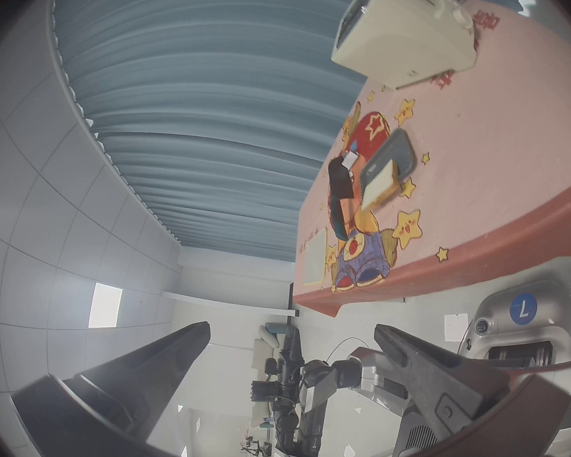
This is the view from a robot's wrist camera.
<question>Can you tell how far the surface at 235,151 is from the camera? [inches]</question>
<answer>About 53.1 inches.</answer>
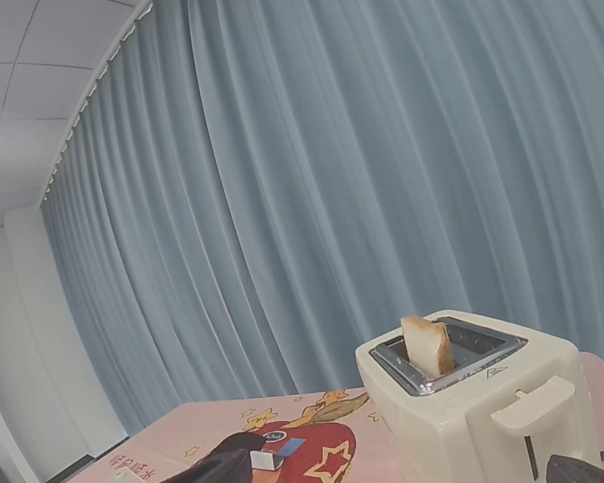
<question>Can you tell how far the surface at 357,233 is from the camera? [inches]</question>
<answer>About 43.0 inches.</answer>
